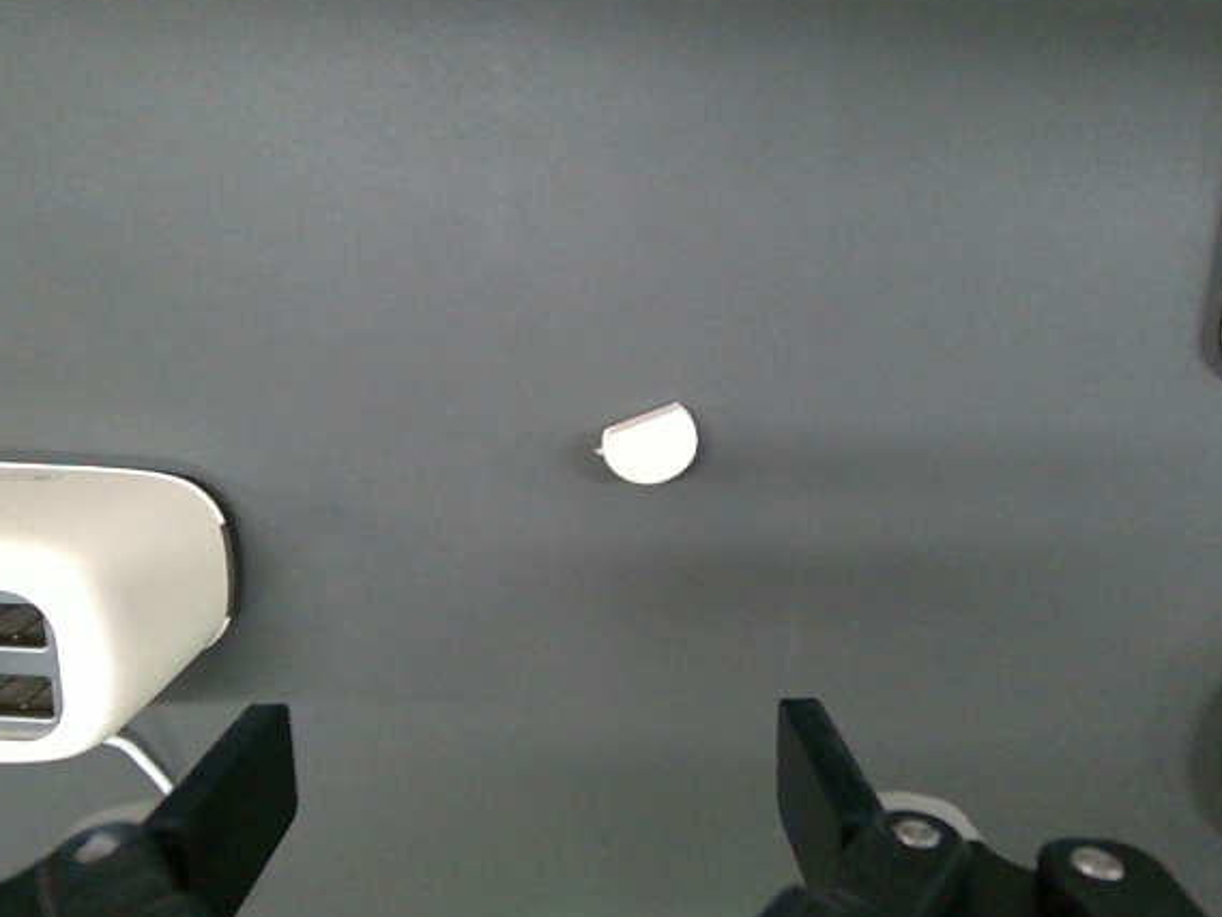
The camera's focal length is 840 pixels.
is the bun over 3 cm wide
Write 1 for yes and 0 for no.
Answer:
1
